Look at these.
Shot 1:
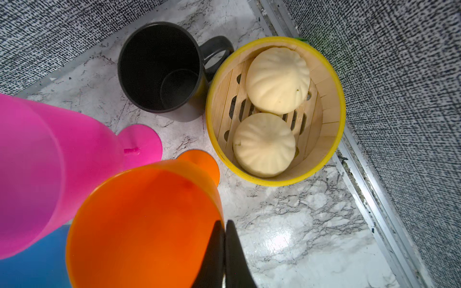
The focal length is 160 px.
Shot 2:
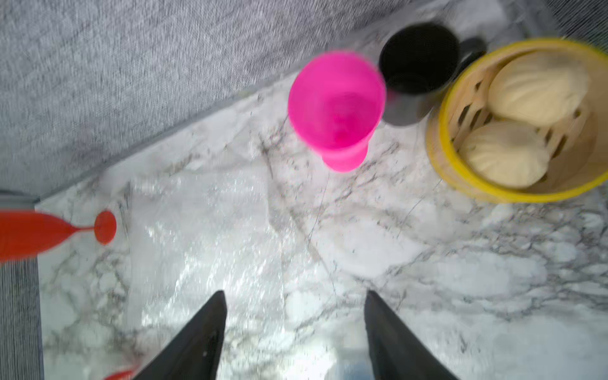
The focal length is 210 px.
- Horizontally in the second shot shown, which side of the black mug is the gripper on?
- left
